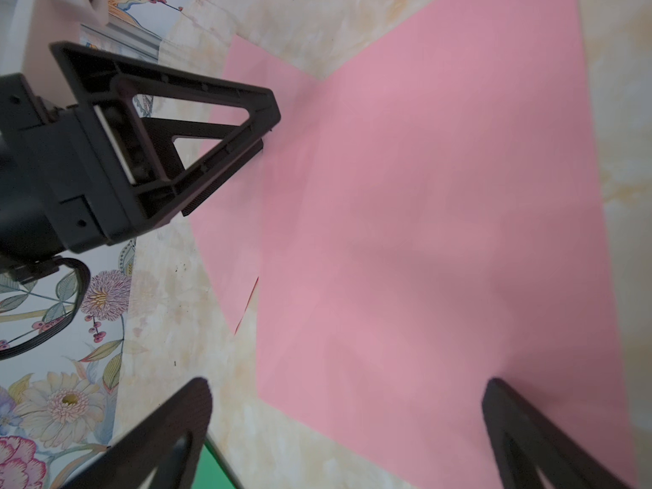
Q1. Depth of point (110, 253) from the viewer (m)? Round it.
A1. 0.56m.

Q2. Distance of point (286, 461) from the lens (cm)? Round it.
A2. 17cm.

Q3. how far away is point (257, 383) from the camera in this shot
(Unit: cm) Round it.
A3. 20cm.

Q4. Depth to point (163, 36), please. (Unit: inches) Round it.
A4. 21in.

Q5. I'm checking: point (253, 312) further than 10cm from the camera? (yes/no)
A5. Yes.

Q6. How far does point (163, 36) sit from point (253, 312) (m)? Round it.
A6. 0.56m.

